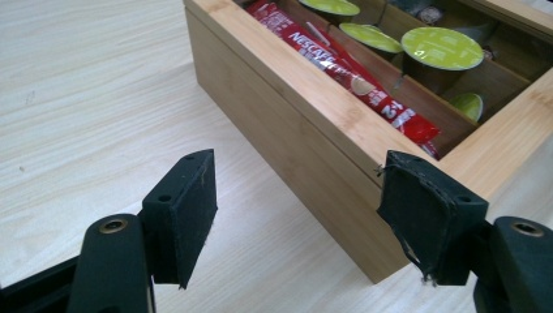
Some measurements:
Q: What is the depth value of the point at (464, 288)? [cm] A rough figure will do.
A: 18 centimetres.
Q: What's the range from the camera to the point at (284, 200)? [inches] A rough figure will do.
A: 8 inches.
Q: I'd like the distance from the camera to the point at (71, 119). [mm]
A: 237 millimetres.
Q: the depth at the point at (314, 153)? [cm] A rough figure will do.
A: 16 centimetres.
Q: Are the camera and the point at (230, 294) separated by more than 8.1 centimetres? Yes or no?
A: Yes.
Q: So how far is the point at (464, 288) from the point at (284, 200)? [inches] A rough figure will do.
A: 5 inches.
